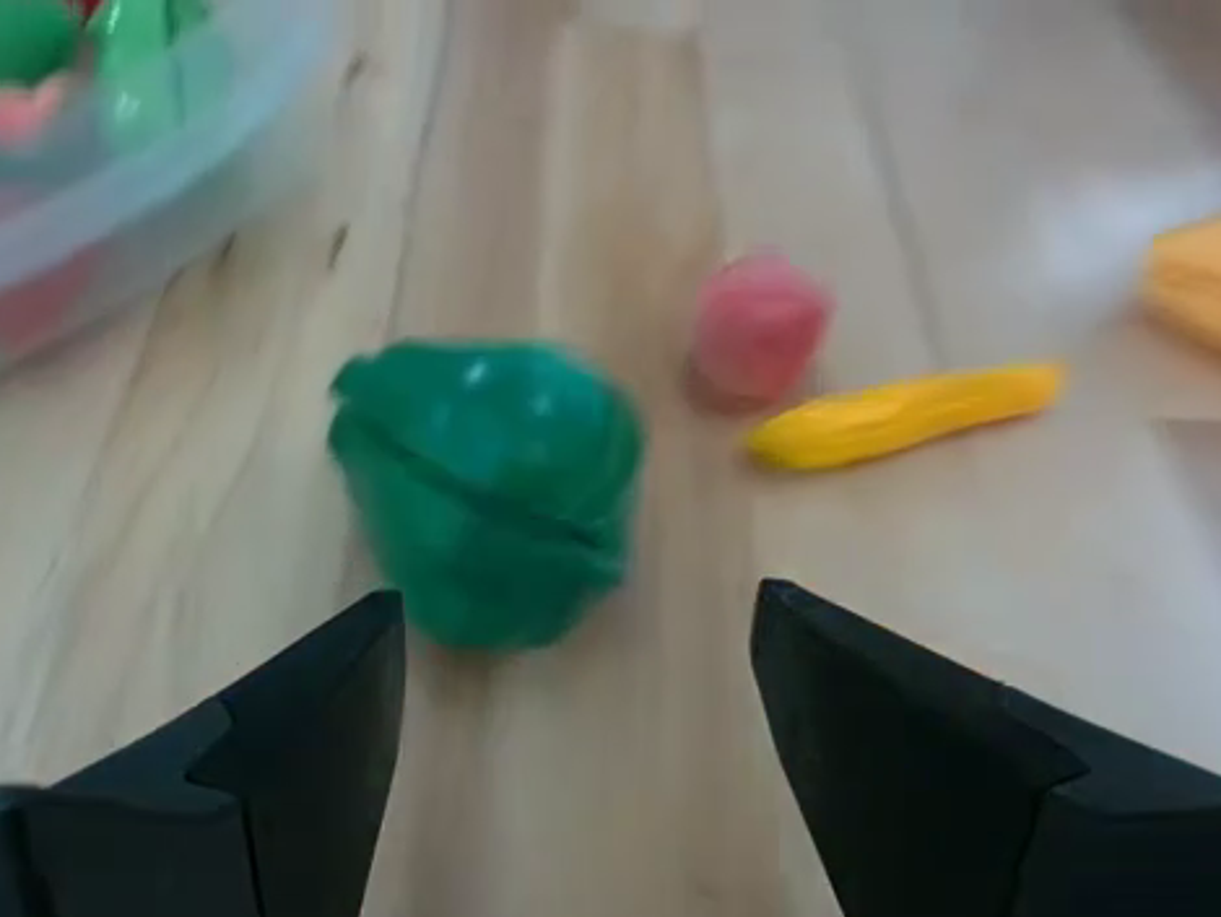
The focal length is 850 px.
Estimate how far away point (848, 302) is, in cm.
19.5
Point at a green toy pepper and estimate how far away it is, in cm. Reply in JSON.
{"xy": [484, 440], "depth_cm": 12.1}
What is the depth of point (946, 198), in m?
0.217
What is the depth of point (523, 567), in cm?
12.2
